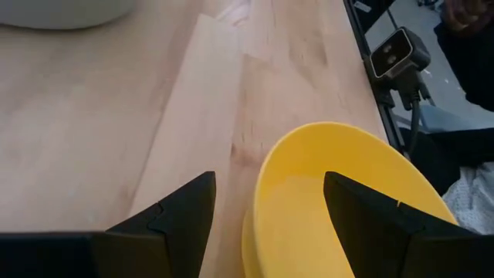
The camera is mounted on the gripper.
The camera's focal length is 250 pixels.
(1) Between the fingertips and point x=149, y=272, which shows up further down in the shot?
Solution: point x=149, y=272
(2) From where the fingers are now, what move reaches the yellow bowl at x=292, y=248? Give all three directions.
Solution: 15 millimeters to the right, 54 millimeters down, 20 millimeters forward
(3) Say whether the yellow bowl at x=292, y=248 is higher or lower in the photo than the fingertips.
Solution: lower
